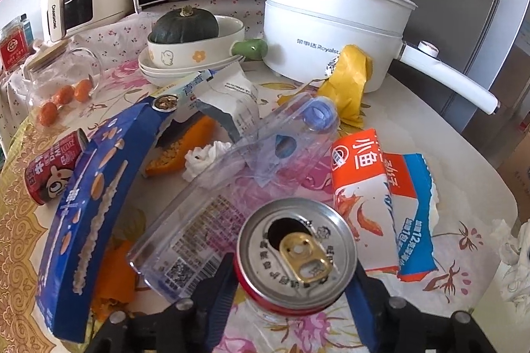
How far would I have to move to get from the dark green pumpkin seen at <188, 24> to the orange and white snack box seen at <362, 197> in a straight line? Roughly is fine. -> 30 cm
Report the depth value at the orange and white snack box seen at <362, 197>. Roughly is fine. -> 16 cm
